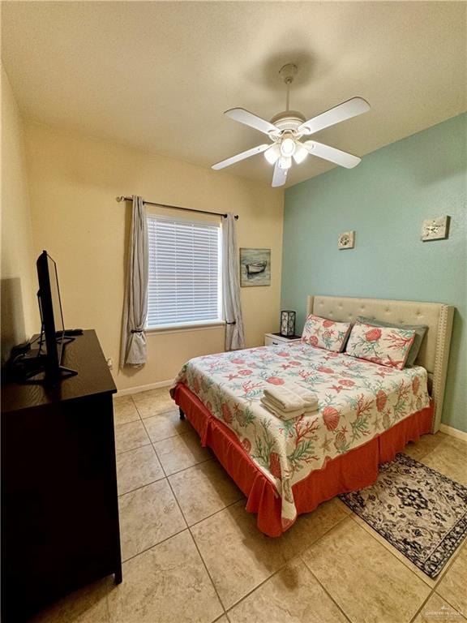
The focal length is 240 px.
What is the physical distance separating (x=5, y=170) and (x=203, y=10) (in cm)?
155

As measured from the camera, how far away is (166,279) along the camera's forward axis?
3146 mm

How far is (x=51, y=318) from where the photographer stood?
1.04 meters

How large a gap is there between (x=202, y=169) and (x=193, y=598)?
3791 millimetres

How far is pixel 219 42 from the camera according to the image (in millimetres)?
1498

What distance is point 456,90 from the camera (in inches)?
73.0

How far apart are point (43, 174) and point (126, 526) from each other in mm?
3011

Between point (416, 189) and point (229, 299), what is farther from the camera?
point (229, 299)

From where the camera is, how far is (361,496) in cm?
161

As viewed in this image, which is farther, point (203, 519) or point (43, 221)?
point (43, 221)

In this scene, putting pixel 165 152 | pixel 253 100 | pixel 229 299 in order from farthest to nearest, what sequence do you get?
pixel 229 299 > pixel 165 152 > pixel 253 100

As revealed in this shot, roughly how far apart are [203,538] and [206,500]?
24cm

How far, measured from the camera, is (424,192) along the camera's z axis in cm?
234

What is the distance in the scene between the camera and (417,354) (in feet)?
7.51

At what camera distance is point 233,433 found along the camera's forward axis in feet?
5.45

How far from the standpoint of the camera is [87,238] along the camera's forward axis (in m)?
2.62

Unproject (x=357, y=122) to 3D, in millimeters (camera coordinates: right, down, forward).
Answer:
(1124, -1713, 2223)

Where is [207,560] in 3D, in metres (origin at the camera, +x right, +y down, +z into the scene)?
(-0.13, 1.26, 1.24)

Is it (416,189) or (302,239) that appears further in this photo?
(302,239)

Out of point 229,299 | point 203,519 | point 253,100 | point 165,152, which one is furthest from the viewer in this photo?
point 229,299

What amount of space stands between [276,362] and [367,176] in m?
2.34

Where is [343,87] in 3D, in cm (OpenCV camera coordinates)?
(82, -168, 183)

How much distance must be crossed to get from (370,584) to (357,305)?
7.71ft
